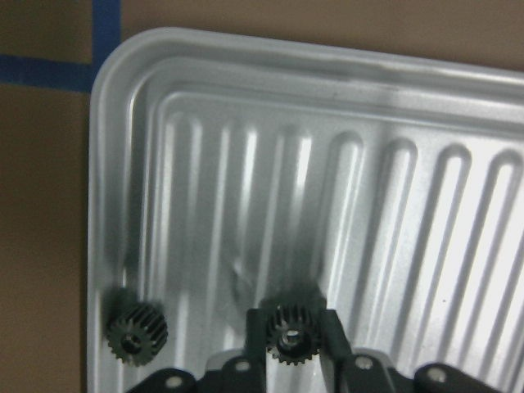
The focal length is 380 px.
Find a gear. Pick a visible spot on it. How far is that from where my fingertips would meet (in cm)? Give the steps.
Where the fingertips would meet: at (291, 333), depth ≈ 16.0 cm
Gear: at (137, 335), depth ≈ 14.6 cm
Forward = object depth - fingertip depth = 14.6 - 16.0 = -1.4 cm
Right of the fingertips ≈ -6.0 cm
Down from the fingertips ≈ -0.4 cm
Straight-line distance = √(forward² + right² + down²) = √((-1.4)² + (-6.0)² + (-0.4)²) = 6.2 cm
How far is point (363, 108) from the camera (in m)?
0.14
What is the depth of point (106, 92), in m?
0.13
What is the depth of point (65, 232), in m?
0.15
